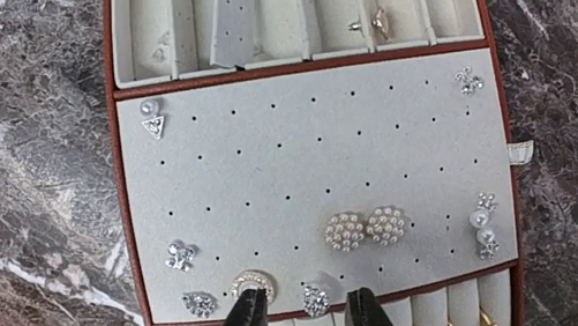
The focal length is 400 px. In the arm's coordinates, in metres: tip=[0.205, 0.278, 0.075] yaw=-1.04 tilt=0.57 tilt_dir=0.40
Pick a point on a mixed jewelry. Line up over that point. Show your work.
Mixed jewelry: at (343, 231)
Spot straight below the gripper: (298, 264)
Gap right in the picture ~ 0.016 m
Gap up in the picture ~ 0.013 m
Picture right, in the arm's axes = (cos(yaw), sin(yaw)) = (cos(-1.04), sin(-1.04)) = (0.506, -0.862)
Picture up, in the arm's axes = (-sin(yaw), cos(yaw)) = (0.862, 0.506)
Move = gap right * picture right + gap up * picture up = 0.016 * (0.506, -0.862) + 0.013 * (0.862, 0.506) = (0.019, -0.007) m
New position = tip + move = (0.205, 0.278) + (0.019, -0.007) = (0.224, 0.271) m
Distance to move = sqrt(0.019**2 + (-0.007)**2) = 0.02025 m
Lined up already (within 0.02 m)? 0.02025 >= 0.02, so no
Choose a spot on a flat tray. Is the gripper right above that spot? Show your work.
Flat tray: at (305, 162)
Spot straight below the gripper: (298, 264)
Gap right in the picture ~ 0.003 m
Gap up in the picture ~ 0.037 m
Picture right, in the arm's axes = (cos(yaw), sin(yaw)) = (cos(-1.04), sin(-1.04)) = (0.506, -0.862)
Picture up, in the arm's axes = (-sin(yaw), cos(yaw)) = (0.862, 0.506)
Move = gap right * picture right + gap up * picture up = 0.003 * (0.506, -0.862) + 0.037 * (0.862, 0.506) = (0.033, 0.016) m
New position = tip + move = (0.205, 0.278) + (0.033, 0.016) = (0.238, 0.294) m
Distance to move = sqrt(0.033**2 + 0.016**2) = 0.037 m
Lined up (within 0.02 m)? 0.037 >= 0.02, so no
